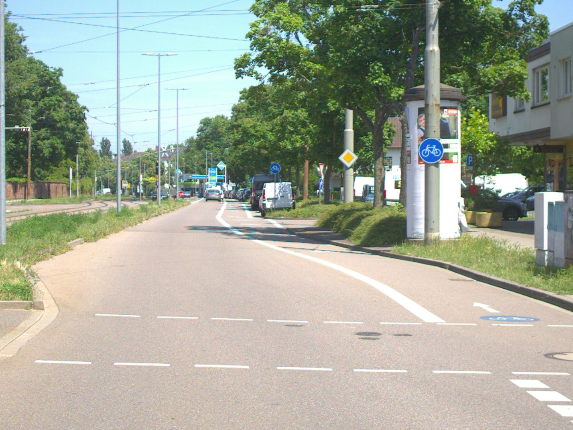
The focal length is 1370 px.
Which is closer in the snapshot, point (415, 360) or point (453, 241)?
point (415, 360)

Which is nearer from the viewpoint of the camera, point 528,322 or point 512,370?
point 512,370

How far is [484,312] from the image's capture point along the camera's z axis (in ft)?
60.2

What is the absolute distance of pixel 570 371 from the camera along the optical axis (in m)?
12.6

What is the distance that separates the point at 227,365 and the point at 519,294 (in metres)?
10.0

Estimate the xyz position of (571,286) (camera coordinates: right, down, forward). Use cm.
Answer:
(434, 108, 2098)

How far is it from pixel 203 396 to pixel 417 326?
624cm

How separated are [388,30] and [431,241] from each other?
824 cm

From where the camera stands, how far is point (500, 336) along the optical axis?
1548 centimetres

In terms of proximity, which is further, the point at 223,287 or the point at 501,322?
the point at 223,287

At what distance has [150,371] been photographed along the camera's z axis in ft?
39.1

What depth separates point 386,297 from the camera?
20.6 meters

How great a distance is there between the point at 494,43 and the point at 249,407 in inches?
1450

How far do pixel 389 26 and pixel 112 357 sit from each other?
28915mm

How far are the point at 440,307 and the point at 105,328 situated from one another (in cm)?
549

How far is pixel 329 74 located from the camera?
44.6 m

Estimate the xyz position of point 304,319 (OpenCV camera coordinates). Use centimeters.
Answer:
(23, 129, 1705)

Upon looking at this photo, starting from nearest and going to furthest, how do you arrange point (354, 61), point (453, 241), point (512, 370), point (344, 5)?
point (512, 370)
point (453, 241)
point (354, 61)
point (344, 5)

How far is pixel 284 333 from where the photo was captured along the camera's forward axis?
1547 centimetres

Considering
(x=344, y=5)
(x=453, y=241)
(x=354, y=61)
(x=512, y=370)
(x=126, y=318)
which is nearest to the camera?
(x=512, y=370)

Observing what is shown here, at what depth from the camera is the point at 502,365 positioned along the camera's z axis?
13.0 m

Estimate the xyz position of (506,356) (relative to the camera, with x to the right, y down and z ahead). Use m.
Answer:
(2.19, 1.39, 13.69)

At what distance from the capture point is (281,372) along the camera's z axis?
39.8 feet
